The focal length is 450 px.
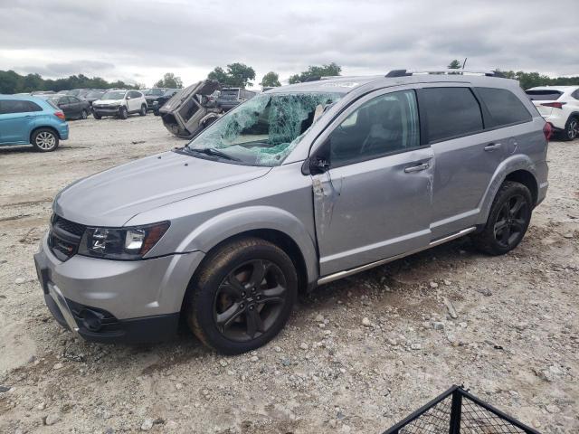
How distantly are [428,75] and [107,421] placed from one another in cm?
344

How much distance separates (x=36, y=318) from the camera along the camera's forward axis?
136 inches

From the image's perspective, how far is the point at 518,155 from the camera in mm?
4250

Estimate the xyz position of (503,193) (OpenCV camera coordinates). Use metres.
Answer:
(1.98, -0.22, 4.21)

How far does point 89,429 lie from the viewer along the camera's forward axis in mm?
2379

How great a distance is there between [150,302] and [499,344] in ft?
7.44

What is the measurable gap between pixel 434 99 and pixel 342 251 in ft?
5.13

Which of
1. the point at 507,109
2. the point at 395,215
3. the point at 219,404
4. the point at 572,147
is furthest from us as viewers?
the point at 572,147

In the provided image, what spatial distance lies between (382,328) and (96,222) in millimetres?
2043

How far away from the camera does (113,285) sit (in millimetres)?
2441

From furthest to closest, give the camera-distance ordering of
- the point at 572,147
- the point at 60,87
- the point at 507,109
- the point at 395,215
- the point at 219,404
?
the point at 60,87 > the point at 572,147 > the point at 507,109 > the point at 395,215 > the point at 219,404

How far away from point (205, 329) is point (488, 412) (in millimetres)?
1627

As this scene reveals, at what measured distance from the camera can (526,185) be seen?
452 cm

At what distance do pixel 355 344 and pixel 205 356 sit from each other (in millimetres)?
998

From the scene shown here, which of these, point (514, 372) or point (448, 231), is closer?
point (514, 372)

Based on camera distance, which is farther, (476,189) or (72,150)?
(72,150)

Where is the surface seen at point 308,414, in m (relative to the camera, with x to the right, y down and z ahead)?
(0.11, 1.07, 2.46)

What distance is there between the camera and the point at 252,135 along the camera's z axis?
372cm

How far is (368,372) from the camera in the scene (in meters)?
2.79

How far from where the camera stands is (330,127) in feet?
10.2

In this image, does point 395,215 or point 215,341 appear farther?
point 395,215

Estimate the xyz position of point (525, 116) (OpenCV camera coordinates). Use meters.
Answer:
(2.28, -0.98, 4.39)

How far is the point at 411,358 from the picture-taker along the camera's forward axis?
2.92 m
